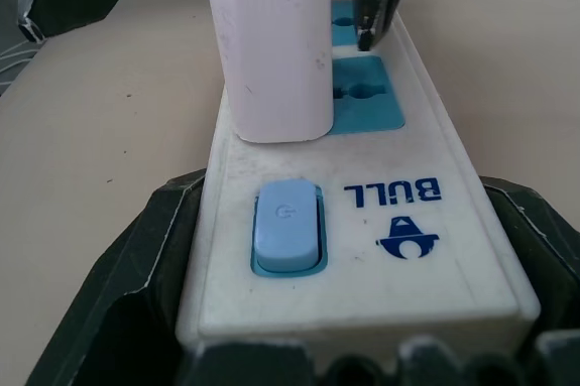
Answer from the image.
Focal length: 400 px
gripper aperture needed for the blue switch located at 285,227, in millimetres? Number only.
11
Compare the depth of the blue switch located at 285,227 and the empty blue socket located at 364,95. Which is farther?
empty blue socket
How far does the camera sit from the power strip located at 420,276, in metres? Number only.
0.065
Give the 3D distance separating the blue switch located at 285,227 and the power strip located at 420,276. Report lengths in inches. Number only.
0.9
